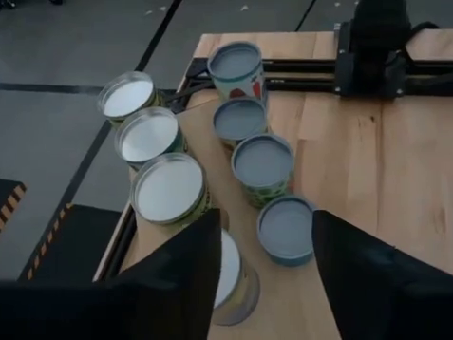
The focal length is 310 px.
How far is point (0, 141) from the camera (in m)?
2.07
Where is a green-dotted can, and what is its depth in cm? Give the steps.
Pixel: (130, 94)
Opposite edges: (99, 110), (153, 85)
Size in pixels = sqrt((153 - 99)**2 + (110 - 85)**2) = 60 px
Real size ~ 6.7 cm
Distance from the camera = focal length * real size / size in pixels = 310 * 6.7 / 60 = 34.6 cm
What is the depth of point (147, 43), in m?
2.35
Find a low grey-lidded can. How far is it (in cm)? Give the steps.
Pixel: (263, 155)
Opposite edges: (250, 138), (281, 195)
Size in pixels = sqrt((281 - 250)**2 + (195 - 138)**2) = 65 px
Real size ~ 7.0 cm
Distance from the camera = focal length * real size / size in pixels = 310 * 7.0 / 65 = 33.4 cm
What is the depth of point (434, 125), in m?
0.53
